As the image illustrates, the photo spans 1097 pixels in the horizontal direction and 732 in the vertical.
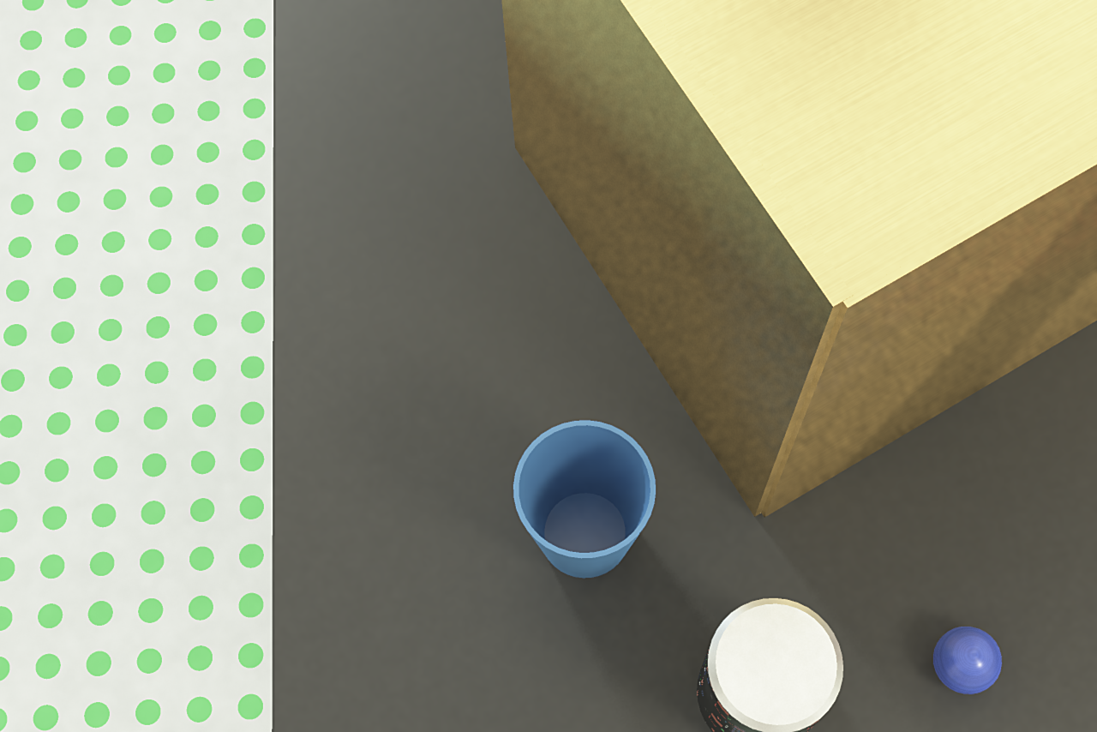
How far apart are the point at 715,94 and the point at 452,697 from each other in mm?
449

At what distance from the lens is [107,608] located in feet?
6.50

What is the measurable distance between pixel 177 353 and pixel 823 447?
124.9 centimetres

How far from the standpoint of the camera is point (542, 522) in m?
1.07

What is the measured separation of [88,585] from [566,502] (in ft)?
3.50

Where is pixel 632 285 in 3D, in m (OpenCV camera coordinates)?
(0.051, -0.050, 1.063)

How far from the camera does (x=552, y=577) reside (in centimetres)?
107.6

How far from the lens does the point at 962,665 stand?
1.01 m

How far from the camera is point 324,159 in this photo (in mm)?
1172

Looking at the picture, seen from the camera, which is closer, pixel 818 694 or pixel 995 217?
pixel 995 217

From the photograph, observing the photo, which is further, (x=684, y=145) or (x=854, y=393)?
(x=854, y=393)

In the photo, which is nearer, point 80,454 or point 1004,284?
point 1004,284

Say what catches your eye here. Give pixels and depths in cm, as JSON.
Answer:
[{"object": "cup", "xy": [584, 495], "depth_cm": 108.8}, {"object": "can", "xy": [770, 669], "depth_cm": 94.5}]

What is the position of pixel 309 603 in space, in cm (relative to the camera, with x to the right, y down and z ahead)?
(-14.8, 14.7, 107.4)

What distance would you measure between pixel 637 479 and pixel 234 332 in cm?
116.2

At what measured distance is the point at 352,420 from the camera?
1.11m

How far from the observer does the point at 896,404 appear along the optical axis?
3.262ft

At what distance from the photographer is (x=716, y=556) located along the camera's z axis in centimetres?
107.8
